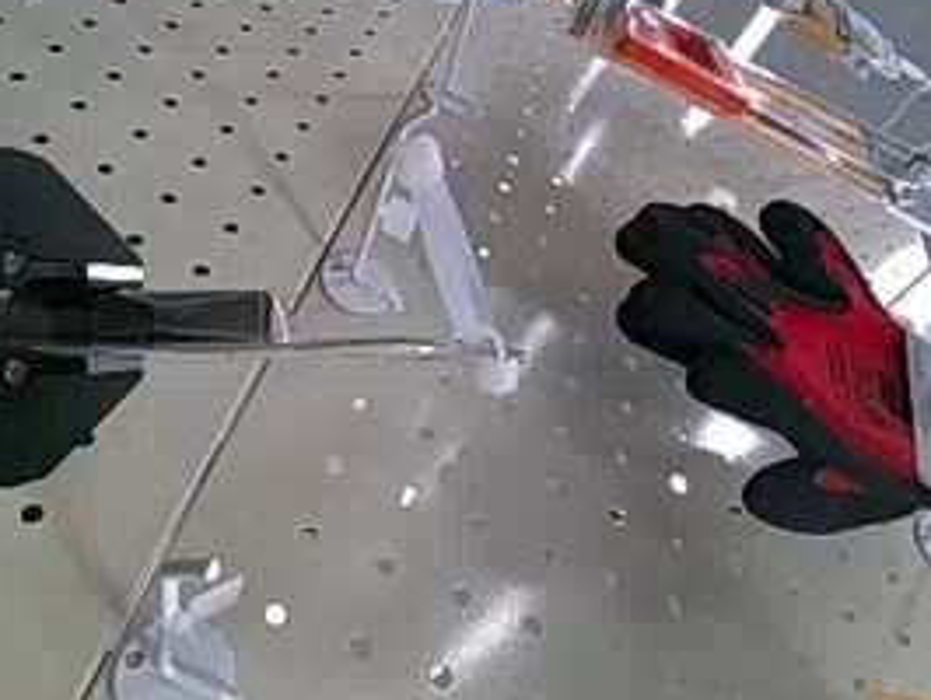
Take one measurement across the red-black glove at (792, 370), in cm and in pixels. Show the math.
Real size ≈ 14.6 cm
Edges: (677, 207), (895, 516)
Size in pixels = √((895 − 677)² + (516 − 207)²) = 378 px
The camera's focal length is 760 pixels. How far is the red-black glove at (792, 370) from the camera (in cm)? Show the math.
Distance = focal length × real size ÷ size in pixels = 760 × 14.6 ÷ 378 = 29.4 cm
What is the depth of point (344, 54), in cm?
44.5
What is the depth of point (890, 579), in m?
0.353
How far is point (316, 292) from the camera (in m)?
0.326
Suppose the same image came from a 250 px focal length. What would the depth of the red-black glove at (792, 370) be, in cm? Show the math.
Distance = focal length × real size ÷ size in pixels = 250 × 14.6 ÷ 378 = 9.7 cm
